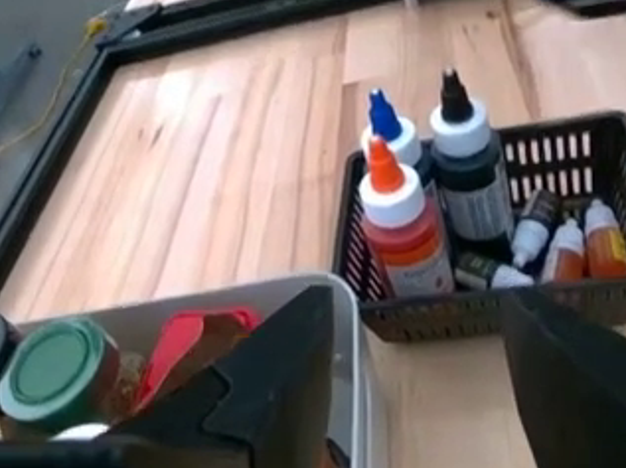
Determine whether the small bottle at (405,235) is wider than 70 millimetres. Nope
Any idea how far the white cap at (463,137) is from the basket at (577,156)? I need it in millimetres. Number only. 90
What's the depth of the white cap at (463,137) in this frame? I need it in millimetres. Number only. 296
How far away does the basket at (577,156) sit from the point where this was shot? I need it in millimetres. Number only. 351
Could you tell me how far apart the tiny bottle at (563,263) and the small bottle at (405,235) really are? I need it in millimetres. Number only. 87
